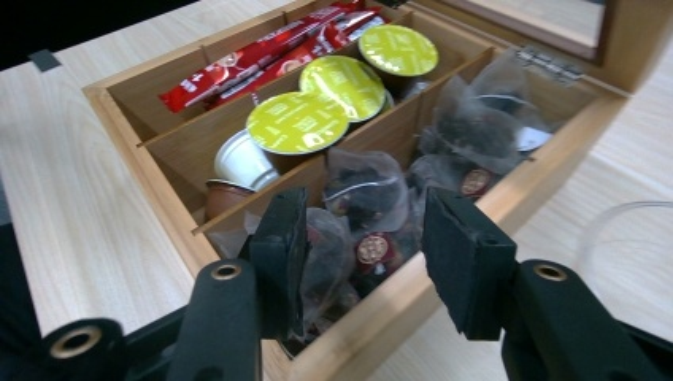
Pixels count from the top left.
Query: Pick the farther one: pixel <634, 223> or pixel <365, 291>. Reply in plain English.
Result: pixel <634, 223>
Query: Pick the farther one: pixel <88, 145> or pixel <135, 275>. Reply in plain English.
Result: pixel <88, 145>
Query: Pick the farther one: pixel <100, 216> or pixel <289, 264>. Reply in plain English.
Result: pixel <100, 216>
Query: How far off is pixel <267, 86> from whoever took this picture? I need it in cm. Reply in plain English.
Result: That's 20.8 centimetres.
